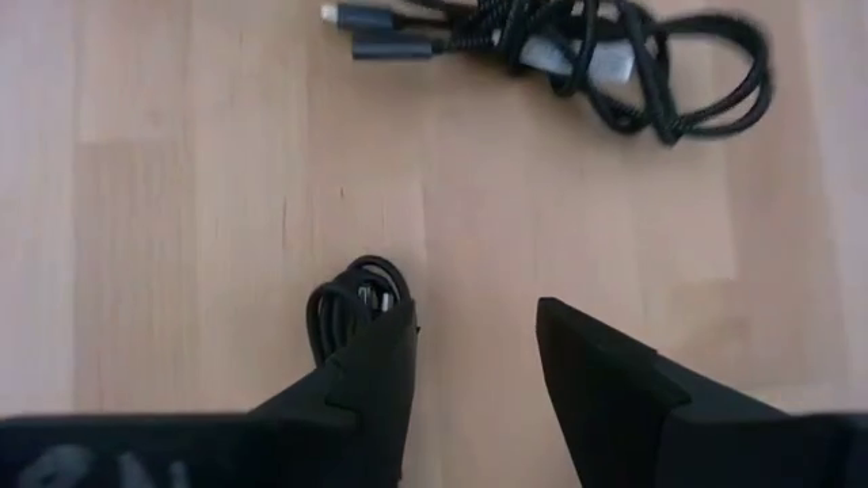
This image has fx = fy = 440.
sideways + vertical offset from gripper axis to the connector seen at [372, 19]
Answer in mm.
left: 36 mm, up: 79 mm
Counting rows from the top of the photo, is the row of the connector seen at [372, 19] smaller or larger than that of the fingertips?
smaller
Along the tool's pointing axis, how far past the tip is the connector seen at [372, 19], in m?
0.109 m
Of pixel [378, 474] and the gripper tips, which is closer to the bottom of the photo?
pixel [378, 474]
